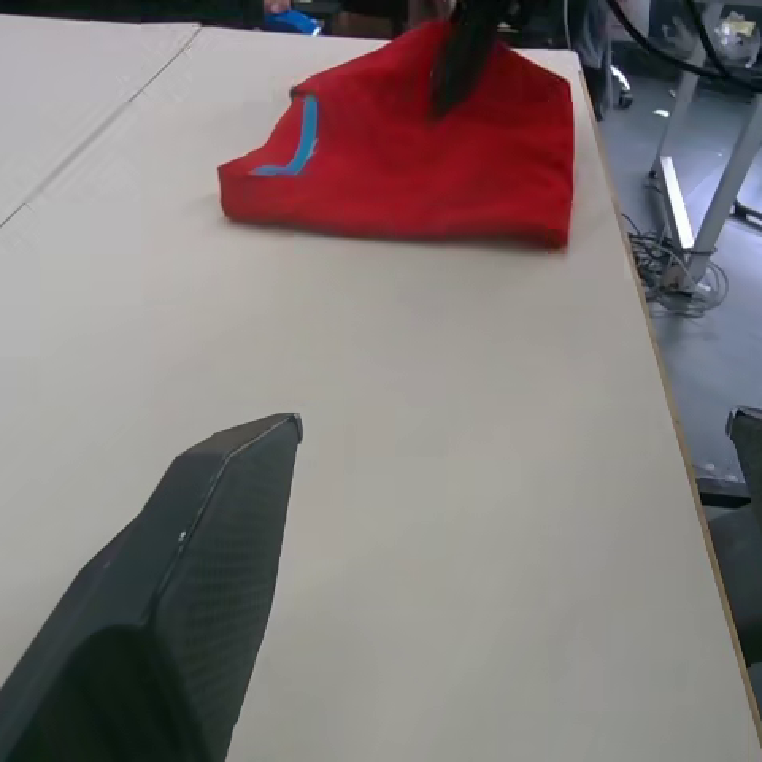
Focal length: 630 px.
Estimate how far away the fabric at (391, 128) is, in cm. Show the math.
True span ≈ 19.1 cm
Opposite edges: (278, 122), (572, 139)
Span in pixels = sqrt((572 - 278)^2 + (139 - 122)^2) = 294 px
Distance from the camera = focal length * true span / span in pixels = 630 * 19.1 / 294 = 40.9 cm
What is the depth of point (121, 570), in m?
0.06
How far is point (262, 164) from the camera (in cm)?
37.6
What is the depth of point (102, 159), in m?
0.39
